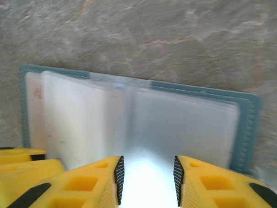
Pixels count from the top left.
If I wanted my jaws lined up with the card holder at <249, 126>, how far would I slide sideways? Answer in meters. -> right by 0.054 m
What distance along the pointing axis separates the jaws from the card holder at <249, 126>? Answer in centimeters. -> about 1.0 cm
